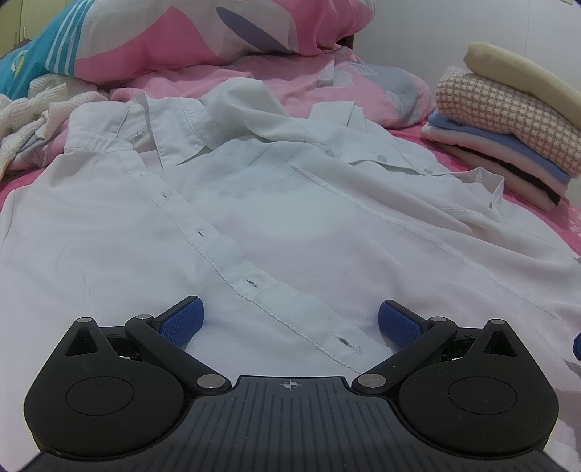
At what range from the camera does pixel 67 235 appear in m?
0.17

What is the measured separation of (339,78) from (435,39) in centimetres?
114.0

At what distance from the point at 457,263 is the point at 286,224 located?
13.0 centimetres

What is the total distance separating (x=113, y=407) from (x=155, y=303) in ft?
0.31

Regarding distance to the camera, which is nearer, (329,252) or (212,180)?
(329,252)

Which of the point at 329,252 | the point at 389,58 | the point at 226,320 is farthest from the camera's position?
the point at 389,58

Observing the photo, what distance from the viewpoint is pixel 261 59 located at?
1.518 ft

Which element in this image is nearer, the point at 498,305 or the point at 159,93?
the point at 498,305

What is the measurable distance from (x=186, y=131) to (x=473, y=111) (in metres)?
0.42

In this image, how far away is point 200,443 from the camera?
0.136ft

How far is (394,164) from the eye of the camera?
29.2cm

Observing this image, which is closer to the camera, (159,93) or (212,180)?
(212,180)

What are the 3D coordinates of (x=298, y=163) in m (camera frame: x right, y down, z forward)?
(0.007, -0.077, 0.268)

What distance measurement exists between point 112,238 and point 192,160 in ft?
0.44

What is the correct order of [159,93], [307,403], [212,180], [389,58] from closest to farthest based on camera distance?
[307,403] → [212,180] → [159,93] → [389,58]

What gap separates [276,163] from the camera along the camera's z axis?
26.9 cm

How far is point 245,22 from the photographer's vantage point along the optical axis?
0.37 meters

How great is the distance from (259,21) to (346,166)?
356 mm

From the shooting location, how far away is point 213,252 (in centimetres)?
17.1

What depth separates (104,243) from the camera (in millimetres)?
167

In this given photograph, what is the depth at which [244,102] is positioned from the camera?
0.930ft

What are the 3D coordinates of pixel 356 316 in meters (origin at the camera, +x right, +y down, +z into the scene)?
(0.034, 0.041, 0.136)

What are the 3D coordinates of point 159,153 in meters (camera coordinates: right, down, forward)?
(-0.148, -0.097, 0.270)
